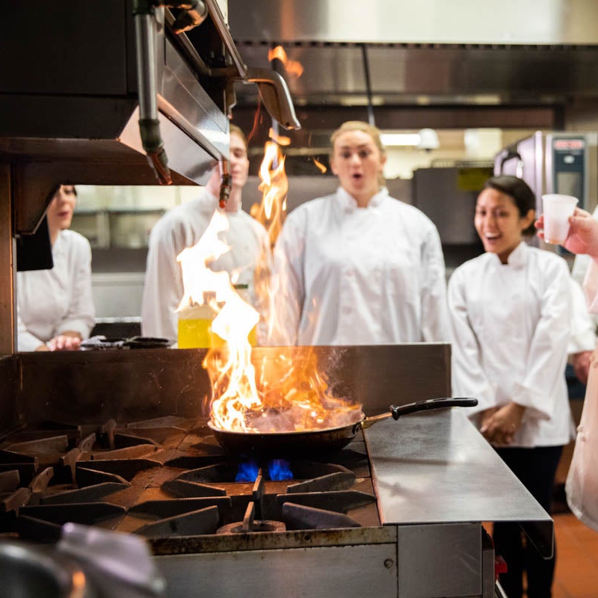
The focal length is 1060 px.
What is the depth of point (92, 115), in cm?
163.6
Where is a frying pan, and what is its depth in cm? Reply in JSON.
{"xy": [320, 435], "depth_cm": 197.5}
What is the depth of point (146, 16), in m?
1.58
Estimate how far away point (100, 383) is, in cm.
238.5
